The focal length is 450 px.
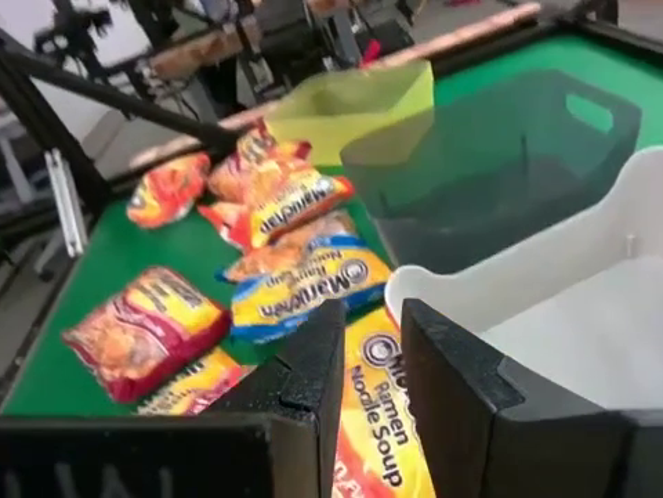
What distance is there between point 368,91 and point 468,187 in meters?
0.252

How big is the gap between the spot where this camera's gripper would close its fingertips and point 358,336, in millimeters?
169

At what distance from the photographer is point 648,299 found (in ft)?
0.899

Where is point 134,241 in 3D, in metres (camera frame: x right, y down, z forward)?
(-0.248, -0.010, 0.573)

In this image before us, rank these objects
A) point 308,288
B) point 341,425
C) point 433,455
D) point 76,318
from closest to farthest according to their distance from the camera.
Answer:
point 433,455
point 341,425
point 308,288
point 76,318

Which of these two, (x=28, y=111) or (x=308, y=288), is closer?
(x=308, y=288)

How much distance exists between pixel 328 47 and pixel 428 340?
585 mm

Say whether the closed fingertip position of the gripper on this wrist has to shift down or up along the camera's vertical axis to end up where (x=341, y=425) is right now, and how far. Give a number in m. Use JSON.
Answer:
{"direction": "down", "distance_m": 0.073}

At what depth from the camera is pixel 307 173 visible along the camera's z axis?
0.458m

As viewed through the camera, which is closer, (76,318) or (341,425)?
(341,425)

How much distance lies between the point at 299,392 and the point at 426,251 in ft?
0.859

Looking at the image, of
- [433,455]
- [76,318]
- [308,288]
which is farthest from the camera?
[76,318]

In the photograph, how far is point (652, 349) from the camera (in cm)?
25.0

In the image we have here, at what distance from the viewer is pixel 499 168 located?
0.430m

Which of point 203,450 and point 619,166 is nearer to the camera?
point 203,450

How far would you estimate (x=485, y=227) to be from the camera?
1.012 ft

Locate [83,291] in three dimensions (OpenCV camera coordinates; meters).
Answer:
(-0.285, 0.048, 0.521)

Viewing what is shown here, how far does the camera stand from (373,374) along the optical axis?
0.831 ft

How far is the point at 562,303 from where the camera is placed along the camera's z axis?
0.292m

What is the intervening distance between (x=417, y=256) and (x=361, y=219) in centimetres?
13.4

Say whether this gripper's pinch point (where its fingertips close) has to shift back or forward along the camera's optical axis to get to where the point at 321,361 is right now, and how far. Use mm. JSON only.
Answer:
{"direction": "back", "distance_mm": 36}

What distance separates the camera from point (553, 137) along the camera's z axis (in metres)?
0.397

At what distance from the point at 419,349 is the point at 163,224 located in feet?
1.788

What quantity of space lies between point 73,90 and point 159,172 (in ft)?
0.584

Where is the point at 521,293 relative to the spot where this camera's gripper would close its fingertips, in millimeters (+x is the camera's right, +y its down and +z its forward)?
(111, 11, 182)

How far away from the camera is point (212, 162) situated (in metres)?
0.677

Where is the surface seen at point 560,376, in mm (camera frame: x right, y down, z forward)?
(132, 73, 257)
